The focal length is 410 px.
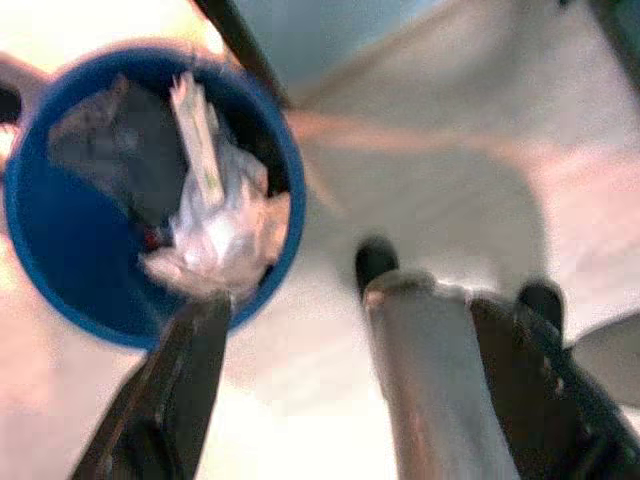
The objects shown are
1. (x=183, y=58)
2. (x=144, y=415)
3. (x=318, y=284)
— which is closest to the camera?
(x=144, y=415)

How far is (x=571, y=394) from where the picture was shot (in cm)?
7.0

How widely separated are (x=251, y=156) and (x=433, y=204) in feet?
0.948

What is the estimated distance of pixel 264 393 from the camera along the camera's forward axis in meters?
0.630

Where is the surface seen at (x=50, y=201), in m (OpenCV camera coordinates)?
(-0.286, -0.040, 0.422)

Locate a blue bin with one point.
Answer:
(60, 249)

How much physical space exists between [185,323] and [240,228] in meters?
0.349

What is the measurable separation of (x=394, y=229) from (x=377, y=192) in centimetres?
6.1

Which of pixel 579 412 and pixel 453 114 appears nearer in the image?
pixel 579 412

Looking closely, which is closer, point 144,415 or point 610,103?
point 144,415

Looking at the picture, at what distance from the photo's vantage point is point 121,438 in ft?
0.206

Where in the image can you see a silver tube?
(430, 389)

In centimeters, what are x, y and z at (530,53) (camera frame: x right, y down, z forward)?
(30.7, -27.7, 60.4)

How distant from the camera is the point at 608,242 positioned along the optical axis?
0.596m

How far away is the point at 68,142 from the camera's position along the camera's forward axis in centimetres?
40.6

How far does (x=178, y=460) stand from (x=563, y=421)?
67 millimetres

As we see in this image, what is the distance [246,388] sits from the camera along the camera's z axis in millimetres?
631

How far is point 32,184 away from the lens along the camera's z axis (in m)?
0.403

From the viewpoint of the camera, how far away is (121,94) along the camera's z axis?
399 mm
